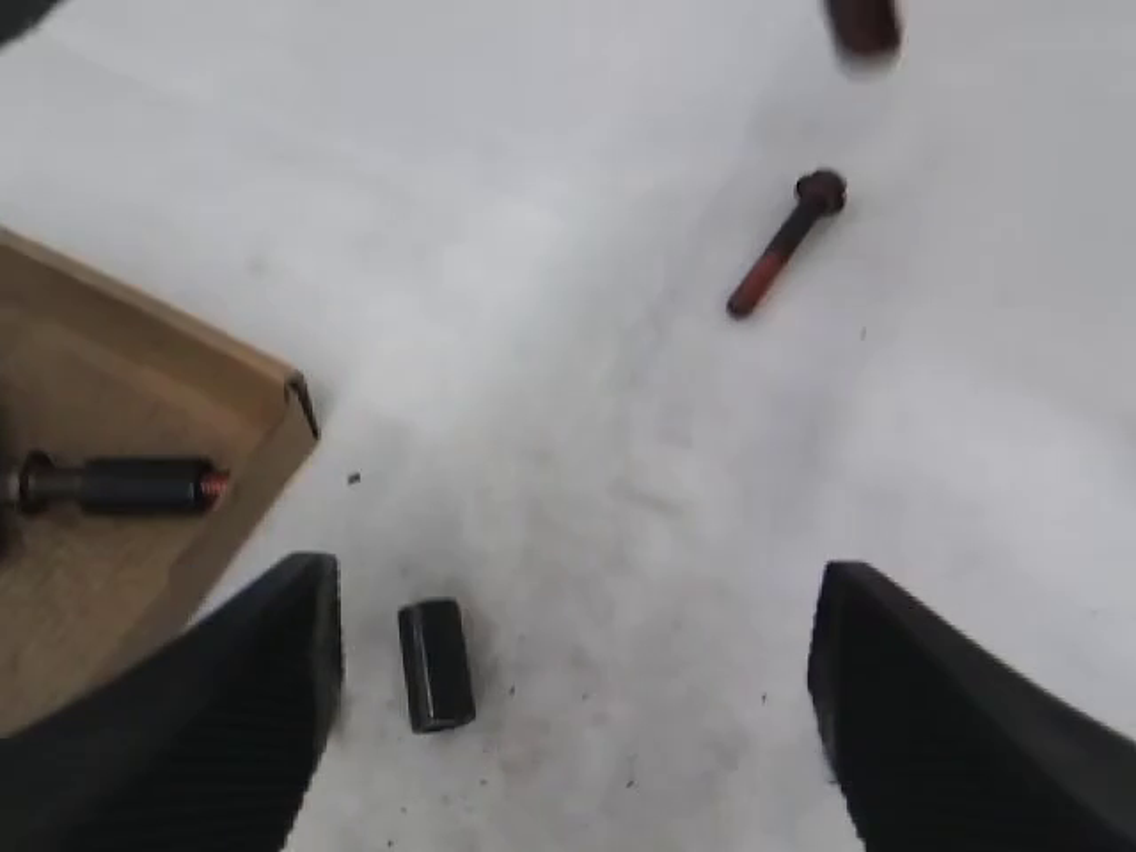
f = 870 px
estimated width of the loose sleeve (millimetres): 17
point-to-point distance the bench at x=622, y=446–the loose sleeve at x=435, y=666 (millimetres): 94
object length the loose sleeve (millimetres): 34
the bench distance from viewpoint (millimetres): 287
